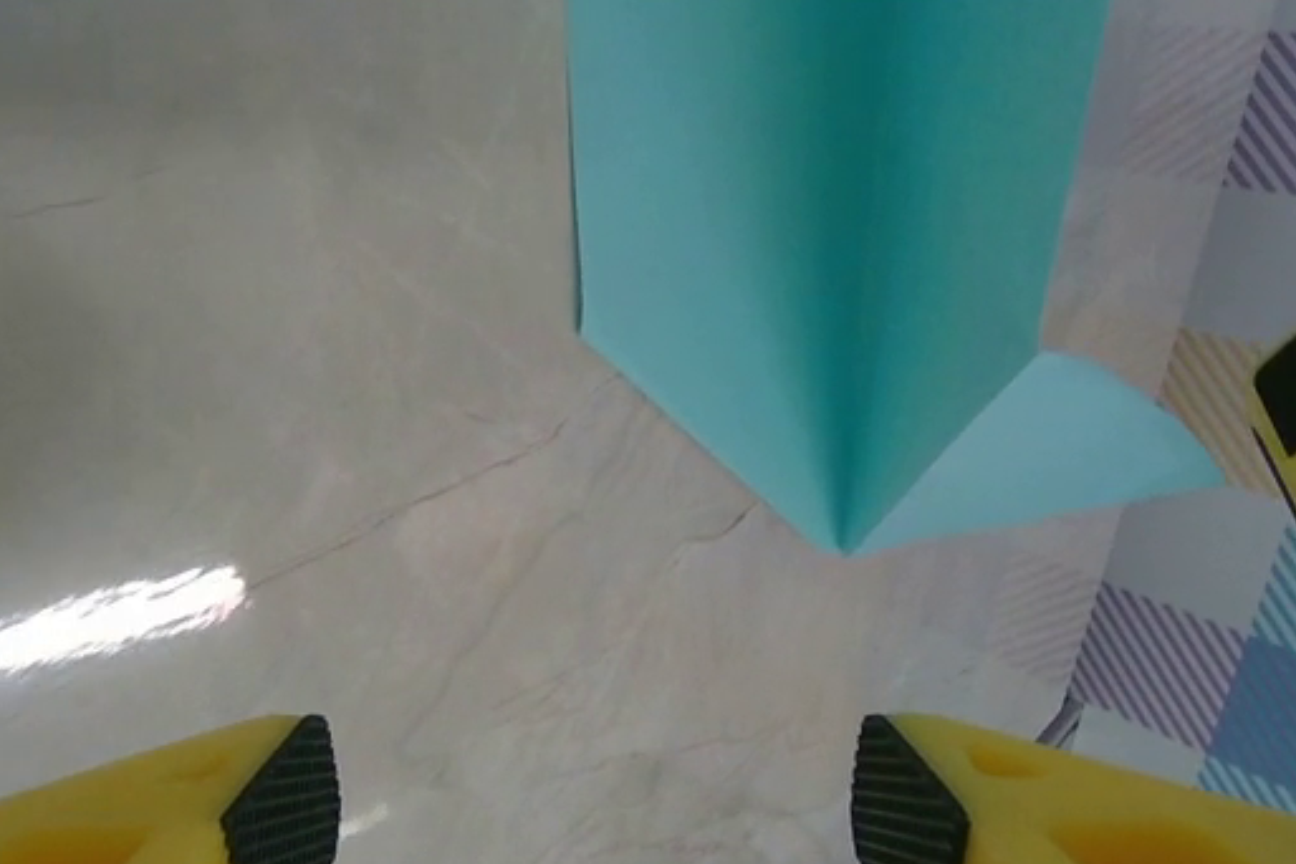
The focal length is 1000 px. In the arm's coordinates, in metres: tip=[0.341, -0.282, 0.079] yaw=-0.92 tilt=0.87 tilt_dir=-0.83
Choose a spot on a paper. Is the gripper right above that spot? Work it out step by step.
Paper: pixel (852, 160)
Where the gripper would land: (249, 557)
Error right in the picture ≈ 0.148 m
Error up in the picture ≈ 0.033 m
Picture right, in the arm's axes = (cos(yaw), sin(yaw)) = (cos(-0.92), sin(-0.92)) = (0.606, -0.796)
Picture up, in the arm's axes = (-sin(yaw), cos(yaw)) = (0.796, 0.606)
Move = error right · picture right + error up · picture up = 0.148 · (0.606, -0.796) + 0.033 · (0.796, 0.606) = (0.116, -0.098) m
New position = tip + move = (0.341, -0.282) + (0.116, -0.098) = (0.457, -0.380) m
Distance to move = √(0.116² + (-0.098)²) = 0.152 m
Lined up (within 0.02 m)? 0.152 ≥ 0.02, so no
